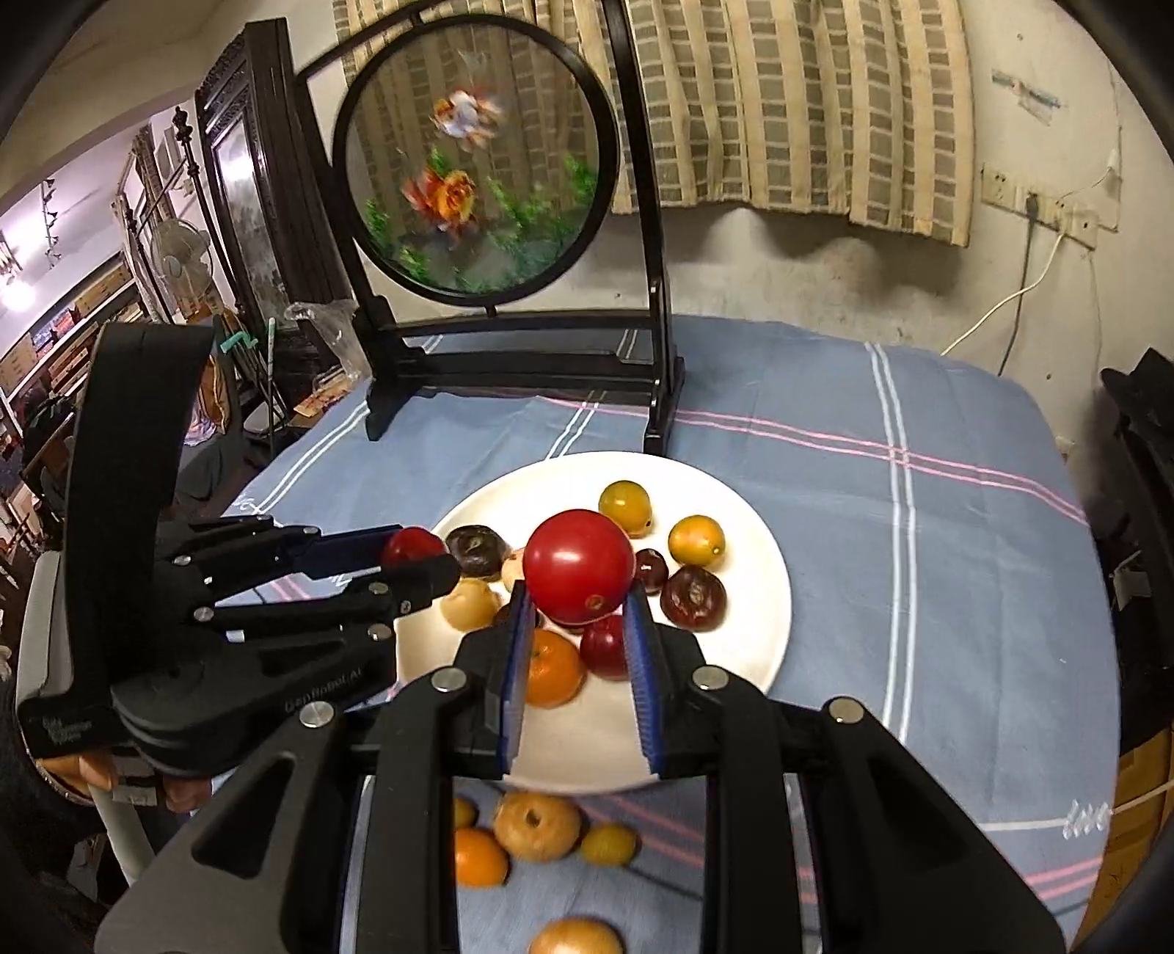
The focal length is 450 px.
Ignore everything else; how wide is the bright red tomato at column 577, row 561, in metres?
0.029 m

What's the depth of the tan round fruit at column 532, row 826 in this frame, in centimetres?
17.9 cm

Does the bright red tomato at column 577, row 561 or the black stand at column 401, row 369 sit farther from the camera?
the black stand

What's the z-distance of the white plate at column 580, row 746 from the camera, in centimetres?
22.3 cm

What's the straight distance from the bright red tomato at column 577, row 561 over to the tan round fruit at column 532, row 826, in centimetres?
17.4 cm

